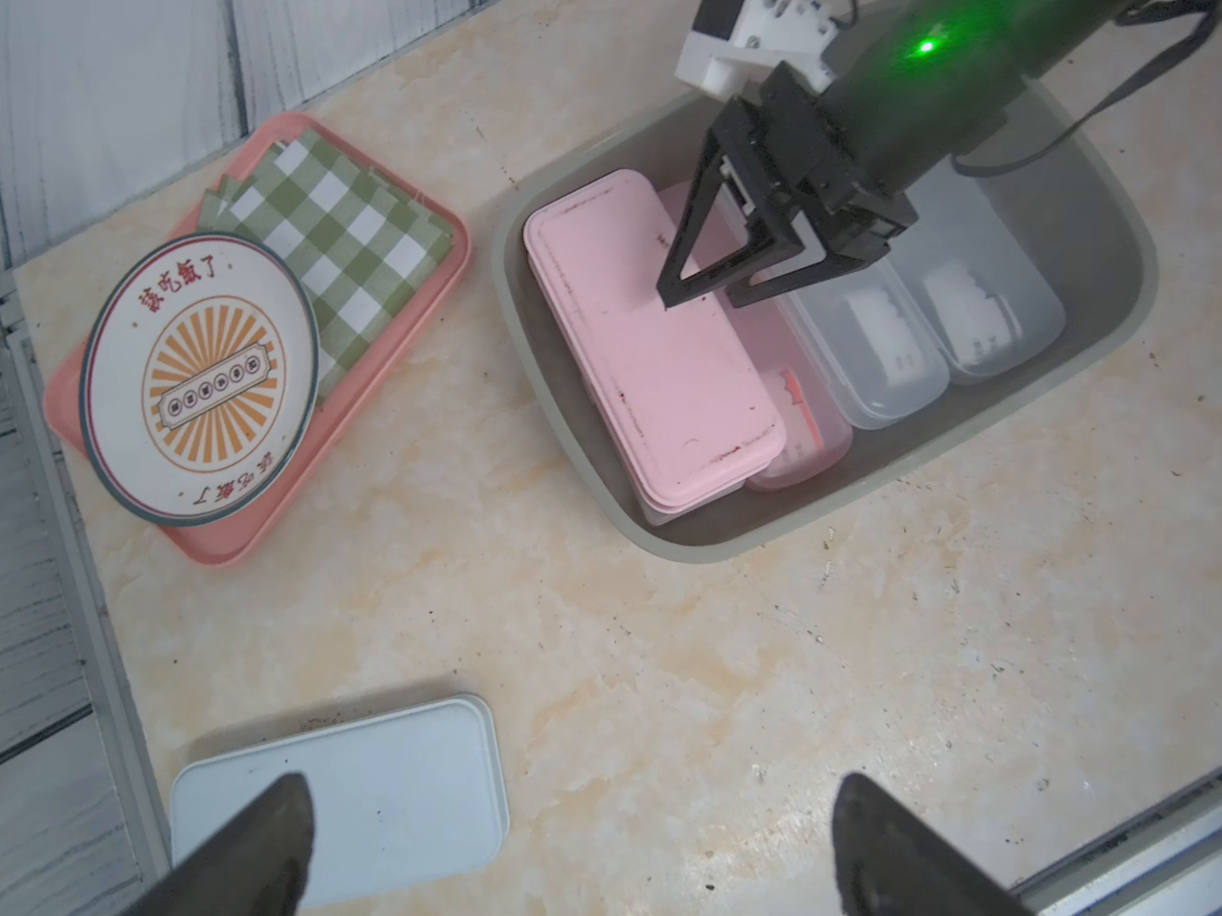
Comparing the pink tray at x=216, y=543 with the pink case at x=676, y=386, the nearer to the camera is the pink case.
